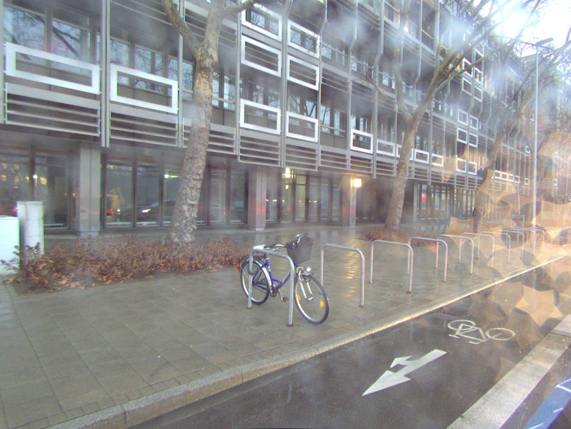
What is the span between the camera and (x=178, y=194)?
8533mm

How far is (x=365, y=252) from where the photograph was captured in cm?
1109

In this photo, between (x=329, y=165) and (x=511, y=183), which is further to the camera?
(x=511, y=183)

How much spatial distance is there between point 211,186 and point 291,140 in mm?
6281

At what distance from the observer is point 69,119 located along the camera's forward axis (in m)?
10.2

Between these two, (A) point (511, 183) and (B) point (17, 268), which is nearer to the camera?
(B) point (17, 268)

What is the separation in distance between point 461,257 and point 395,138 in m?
14.0

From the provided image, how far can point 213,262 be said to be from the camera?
7.85m

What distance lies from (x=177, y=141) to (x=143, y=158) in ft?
14.1

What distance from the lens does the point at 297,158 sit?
59.3ft

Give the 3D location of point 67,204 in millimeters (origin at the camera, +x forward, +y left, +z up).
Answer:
(13884, 8548, 392)

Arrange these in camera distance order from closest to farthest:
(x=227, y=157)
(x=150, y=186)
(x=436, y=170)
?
1. (x=227, y=157)
2. (x=150, y=186)
3. (x=436, y=170)

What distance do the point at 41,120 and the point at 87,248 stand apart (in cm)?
600

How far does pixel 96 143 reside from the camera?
12.0 meters

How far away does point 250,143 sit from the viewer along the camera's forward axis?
1608 centimetres

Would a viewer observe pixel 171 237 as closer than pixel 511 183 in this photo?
Yes

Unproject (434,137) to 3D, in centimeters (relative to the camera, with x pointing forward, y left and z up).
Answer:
(2969, -1249, 618)

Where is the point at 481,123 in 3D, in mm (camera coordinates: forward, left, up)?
(36268, -20046, 8988)

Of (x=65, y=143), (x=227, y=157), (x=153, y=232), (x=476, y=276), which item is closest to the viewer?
(x=476, y=276)

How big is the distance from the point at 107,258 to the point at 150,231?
7844mm

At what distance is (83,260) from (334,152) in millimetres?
15897

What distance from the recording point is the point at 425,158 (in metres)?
25.5

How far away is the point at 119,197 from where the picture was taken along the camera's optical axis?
103 ft
